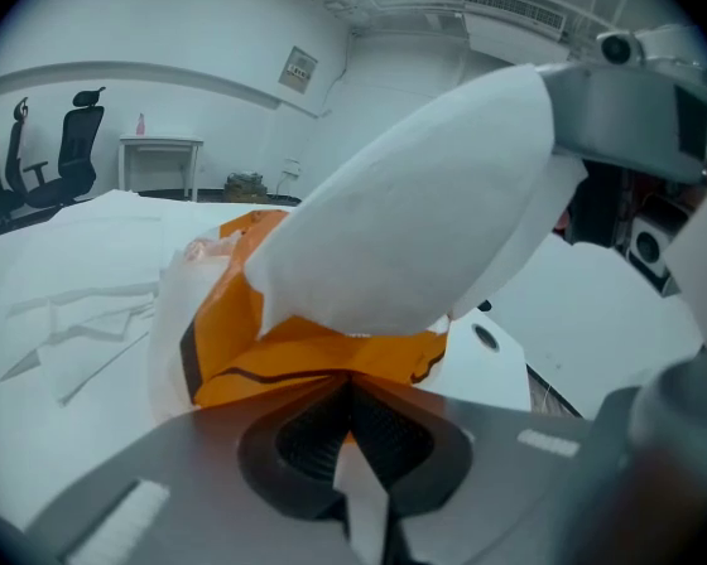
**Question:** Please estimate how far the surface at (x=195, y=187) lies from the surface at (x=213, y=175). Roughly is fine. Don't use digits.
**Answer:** fifty-five centimetres

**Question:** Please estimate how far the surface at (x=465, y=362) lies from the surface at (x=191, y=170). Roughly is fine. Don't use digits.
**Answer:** two hundred sixty-five centimetres

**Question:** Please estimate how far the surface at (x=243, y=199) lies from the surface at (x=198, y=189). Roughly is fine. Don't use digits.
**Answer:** fifty-eight centimetres

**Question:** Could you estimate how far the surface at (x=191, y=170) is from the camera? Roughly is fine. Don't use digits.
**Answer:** one hundred fifty-one centimetres

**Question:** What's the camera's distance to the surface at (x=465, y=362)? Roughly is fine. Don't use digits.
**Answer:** nineteen centimetres

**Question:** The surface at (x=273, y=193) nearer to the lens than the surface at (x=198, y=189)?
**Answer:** no

